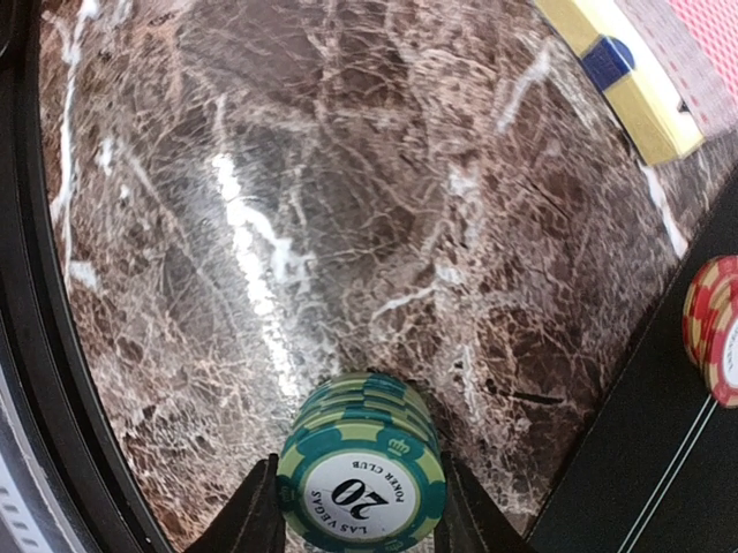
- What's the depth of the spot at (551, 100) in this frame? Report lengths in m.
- Depth: 0.099 m.
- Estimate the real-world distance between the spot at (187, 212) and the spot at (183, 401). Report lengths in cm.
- 6.0 cm
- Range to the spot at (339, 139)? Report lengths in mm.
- The camera is 105 mm from the spot at (339, 139).
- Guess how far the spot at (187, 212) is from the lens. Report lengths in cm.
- I'd estimate 11.0 cm.
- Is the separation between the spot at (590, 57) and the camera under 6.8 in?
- yes
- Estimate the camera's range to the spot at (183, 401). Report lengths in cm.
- Roughly 11.4 cm.
